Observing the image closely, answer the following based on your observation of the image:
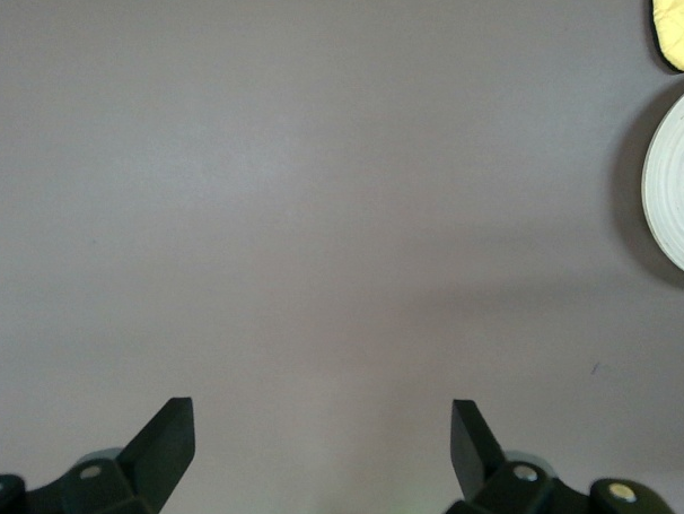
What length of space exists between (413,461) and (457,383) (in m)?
0.142

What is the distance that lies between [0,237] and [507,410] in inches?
31.24

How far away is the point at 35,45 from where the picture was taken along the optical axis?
23.91 inches

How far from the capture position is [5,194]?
0.640m

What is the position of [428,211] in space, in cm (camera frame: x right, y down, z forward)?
(12.0, -6.3, 60.8)

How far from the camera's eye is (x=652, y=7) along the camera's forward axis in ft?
1.789

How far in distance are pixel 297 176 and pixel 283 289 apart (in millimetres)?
162

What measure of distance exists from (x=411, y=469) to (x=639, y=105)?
24.02 inches

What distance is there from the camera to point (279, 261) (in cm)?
62.9

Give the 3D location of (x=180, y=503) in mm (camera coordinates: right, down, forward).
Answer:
(-259, 394, 697)

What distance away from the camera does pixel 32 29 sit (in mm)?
605

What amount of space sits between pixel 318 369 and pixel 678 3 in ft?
2.204

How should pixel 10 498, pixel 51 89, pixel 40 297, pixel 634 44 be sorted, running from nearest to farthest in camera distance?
pixel 10 498
pixel 634 44
pixel 51 89
pixel 40 297

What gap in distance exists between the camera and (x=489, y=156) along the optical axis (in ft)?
1.944

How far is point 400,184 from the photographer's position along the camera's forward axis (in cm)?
60.4

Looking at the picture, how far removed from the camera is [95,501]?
9.4cm

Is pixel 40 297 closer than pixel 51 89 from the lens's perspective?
No

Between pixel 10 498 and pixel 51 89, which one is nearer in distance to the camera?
pixel 10 498

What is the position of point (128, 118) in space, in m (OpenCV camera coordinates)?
(-0.298, -0.194, 0.614)

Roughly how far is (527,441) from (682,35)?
58.5 centimetres

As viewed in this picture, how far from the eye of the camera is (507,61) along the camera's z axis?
57.4 centimetres

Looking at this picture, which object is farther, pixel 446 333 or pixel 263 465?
pixel 263 465

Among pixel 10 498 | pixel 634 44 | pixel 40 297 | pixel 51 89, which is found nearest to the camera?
pixel 10 498
